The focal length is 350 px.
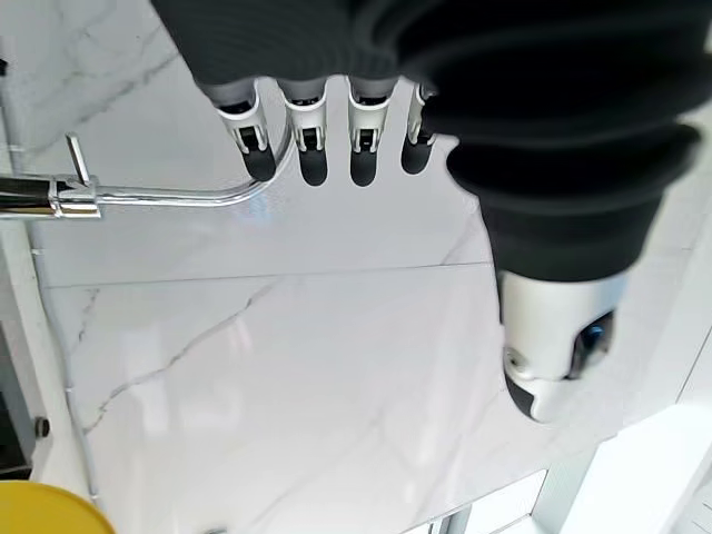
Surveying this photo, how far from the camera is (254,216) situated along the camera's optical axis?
1.746 ft

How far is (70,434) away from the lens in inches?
20.23

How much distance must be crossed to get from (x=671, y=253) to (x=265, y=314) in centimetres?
133.3

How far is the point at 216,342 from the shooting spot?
56.7 cm

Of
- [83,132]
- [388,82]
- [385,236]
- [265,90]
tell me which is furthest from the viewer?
[385,236]

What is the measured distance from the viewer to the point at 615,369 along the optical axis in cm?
123.3

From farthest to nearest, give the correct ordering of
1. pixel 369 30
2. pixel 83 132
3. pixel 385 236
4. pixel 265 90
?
pixel 385 236 → pixel 265 90 → pixel 83 132 → pixel 369 30

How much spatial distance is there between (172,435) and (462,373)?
0.633 m

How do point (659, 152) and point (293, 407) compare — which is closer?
point (659, 152)

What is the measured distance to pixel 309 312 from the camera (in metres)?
0.625

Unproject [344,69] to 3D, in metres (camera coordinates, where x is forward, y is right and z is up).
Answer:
(0.074, -0.004, 0.047)

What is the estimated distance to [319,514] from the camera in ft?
2.625

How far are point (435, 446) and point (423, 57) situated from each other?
0.983 metres

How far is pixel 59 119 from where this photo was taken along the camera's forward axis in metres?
0.403

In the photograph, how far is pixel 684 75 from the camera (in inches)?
2.38

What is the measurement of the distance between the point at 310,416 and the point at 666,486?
78.77 inches

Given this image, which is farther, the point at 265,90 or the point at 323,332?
the point at 323,332

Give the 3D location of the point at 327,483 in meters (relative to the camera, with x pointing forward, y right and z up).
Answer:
(0.780, -0.077, -0.440)

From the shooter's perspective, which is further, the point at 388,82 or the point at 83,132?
the point at 83,132

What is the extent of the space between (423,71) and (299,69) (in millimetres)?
28

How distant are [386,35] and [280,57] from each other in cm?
2.3

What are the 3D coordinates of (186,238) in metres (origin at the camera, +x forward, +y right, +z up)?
(0.500, -0.252, 0.070)

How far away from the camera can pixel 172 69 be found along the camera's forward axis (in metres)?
0.436
